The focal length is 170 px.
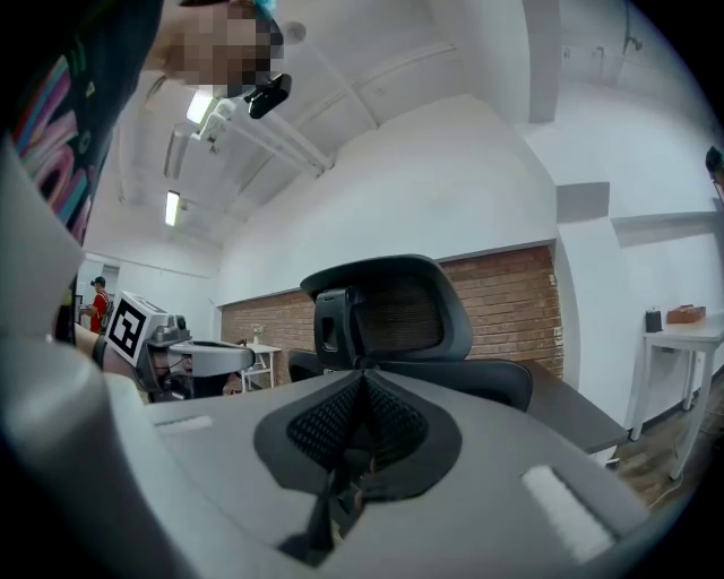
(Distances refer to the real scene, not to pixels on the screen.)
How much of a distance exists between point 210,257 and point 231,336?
7.071 feet

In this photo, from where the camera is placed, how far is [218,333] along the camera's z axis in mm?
3329

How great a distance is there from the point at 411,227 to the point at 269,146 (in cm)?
182.7

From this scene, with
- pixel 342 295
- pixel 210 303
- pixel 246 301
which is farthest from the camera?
pixel 210 303

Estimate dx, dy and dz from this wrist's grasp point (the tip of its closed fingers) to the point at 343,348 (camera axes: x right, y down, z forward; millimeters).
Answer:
(-23, 29, 114)

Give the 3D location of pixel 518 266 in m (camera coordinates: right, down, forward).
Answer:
(0.901, -0.127, 0.798)

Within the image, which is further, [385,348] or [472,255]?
[472,255]

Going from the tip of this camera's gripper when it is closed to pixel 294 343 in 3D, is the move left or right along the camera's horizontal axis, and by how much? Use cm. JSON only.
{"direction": "left", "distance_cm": 78.3}

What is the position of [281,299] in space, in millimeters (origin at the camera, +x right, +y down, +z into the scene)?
(-1056, 140, 2006)

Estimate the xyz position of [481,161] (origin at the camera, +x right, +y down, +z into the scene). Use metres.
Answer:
(0.786, -0.861, 0.862)

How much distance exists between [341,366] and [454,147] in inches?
61.05

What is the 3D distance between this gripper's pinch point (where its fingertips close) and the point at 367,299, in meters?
0.152

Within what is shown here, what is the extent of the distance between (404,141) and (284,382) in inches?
112.68

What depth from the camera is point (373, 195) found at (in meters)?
1.329

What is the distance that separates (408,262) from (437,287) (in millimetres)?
59

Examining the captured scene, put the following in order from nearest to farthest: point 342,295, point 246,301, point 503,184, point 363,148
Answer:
point 342,295, point 503,184, point 363,148, point 246,301

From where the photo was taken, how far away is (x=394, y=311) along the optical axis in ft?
0.832

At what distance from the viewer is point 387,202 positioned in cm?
124.7

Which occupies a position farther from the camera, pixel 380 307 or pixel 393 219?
pixel 393 219

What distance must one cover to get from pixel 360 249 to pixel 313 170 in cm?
133.1

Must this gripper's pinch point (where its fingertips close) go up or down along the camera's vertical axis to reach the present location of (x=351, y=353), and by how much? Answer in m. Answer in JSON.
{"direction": "down", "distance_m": 0.035}

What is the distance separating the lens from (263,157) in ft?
5.832

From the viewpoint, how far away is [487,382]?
17.0 cm

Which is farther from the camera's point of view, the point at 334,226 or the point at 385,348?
the point at 334,226

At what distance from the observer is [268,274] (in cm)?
208.8

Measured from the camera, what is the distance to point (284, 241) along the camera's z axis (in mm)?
1980

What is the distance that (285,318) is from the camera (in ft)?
6.282
